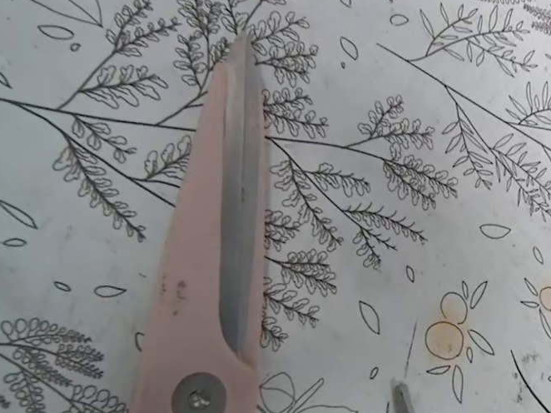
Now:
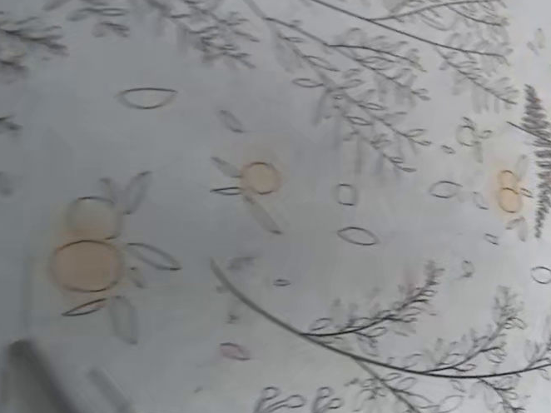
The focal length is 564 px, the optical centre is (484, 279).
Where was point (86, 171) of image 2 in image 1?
[454, 274]
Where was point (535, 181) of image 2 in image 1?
out of view
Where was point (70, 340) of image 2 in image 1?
[426, 391]
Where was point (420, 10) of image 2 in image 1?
out of view
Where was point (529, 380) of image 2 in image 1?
out of view
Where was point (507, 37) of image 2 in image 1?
out of view
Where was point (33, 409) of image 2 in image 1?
out of view
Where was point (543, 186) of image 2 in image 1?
out of view
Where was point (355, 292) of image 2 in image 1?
out of view
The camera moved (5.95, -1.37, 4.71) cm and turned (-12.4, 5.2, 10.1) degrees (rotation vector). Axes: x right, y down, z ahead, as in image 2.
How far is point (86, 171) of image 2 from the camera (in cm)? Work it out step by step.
In image 1: (454, 274)
Lens distortion: small, but non-square pixels can throw off triangulation
Depth ~ 12.4 cm
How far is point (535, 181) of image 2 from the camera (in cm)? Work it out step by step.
In image 1: out of view, so can't triangulate
Depth ~ 19.5 cm
